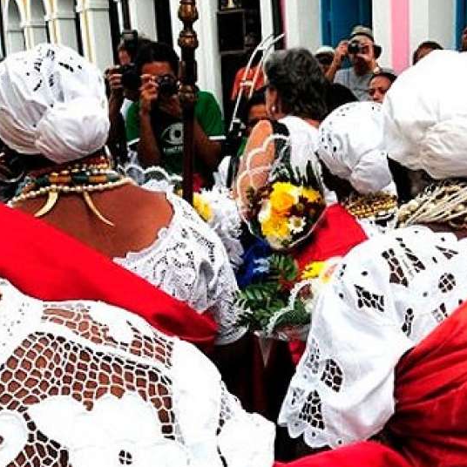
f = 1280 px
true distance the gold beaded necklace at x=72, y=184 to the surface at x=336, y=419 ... 2.8 feet
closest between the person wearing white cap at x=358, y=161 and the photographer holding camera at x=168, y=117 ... The person wearing white cap
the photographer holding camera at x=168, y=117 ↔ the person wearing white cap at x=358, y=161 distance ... 5.0 feet
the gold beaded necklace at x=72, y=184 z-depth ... 8.1 feet
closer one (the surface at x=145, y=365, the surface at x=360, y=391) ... The surface at x=145, y=365
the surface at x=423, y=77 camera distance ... 6.6 feet
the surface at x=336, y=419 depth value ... 6.4 feet
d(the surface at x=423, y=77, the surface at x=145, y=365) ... 2.4 feet
